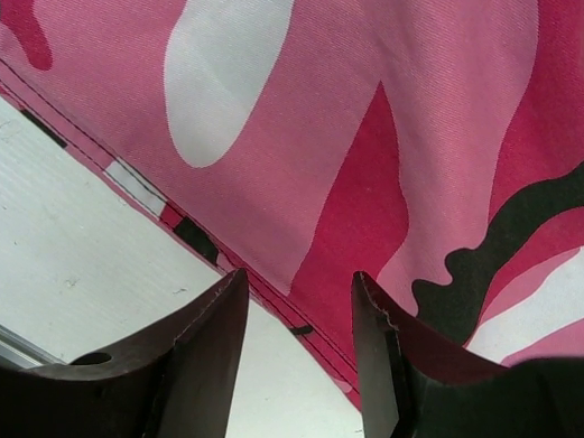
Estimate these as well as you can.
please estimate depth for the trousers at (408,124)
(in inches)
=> 7 in.
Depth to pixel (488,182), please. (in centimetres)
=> 18 cm.
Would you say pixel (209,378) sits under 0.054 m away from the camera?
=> No.
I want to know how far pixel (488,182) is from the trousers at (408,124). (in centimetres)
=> 4 cm.
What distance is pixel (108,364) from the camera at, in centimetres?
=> 7 cm.
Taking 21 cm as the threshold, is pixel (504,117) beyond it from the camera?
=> No.
